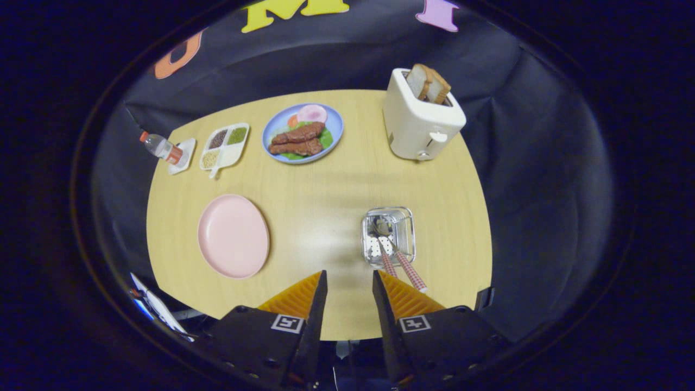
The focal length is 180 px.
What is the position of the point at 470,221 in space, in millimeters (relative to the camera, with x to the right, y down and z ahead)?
(281, 61, 345)

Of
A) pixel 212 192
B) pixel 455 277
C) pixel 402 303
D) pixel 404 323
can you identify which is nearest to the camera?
pixel 404 323

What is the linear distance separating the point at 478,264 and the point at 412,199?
0.258m

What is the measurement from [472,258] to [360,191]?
0.321 metres

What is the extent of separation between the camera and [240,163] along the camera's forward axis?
37.9 cm

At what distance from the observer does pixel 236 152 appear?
14.60 inches

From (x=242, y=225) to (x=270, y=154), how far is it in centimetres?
19.1

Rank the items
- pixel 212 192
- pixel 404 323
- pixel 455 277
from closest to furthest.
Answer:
pixel 404 323 → pixel 455 277 → pixel 212 192

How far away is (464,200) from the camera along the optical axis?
36.1cm

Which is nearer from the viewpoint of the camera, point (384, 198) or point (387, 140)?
point (384, 198)

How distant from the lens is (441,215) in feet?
1.147

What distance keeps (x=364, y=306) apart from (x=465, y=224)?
30.4cm

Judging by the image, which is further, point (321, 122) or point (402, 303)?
point (321, 122)

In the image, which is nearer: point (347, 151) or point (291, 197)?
point (291, 197)

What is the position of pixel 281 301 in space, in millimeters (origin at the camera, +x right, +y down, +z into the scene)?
(-45, 74, 84)

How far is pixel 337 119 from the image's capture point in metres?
0.396

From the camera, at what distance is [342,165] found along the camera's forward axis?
0.387 m

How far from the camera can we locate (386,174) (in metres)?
0.382

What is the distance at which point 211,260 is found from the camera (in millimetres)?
274

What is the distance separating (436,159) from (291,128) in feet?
1.235

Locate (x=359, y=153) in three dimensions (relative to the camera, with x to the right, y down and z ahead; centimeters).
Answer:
(1.5, -12.2, 39.8)

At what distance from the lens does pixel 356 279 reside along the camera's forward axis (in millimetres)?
310

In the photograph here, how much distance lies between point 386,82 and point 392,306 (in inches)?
30.47
